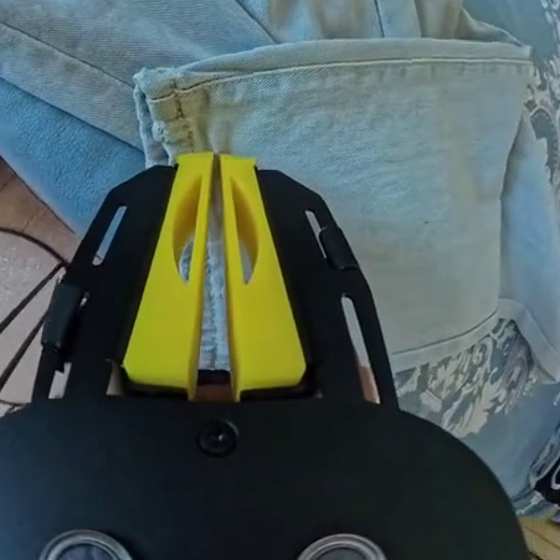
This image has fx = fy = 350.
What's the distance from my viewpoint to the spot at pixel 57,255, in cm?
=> 94.0 cm
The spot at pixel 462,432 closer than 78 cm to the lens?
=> yes
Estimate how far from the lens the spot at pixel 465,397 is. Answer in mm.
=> 496 mm
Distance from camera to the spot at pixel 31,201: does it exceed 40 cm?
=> yes
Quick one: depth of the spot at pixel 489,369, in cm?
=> 51.0 cm
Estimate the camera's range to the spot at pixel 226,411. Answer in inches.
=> 2.3 in
